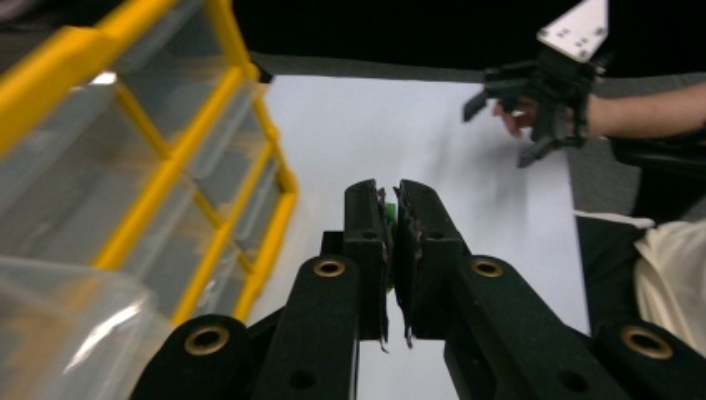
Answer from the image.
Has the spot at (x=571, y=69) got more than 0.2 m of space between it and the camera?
Yes
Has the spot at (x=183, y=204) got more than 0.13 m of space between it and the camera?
Yes
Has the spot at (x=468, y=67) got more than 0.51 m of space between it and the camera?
Yes
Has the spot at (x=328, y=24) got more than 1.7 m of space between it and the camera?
No
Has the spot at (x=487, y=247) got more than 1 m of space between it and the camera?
No
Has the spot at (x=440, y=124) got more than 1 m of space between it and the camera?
No
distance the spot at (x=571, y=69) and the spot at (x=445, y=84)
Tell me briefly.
Around 0.270 m, point to point.
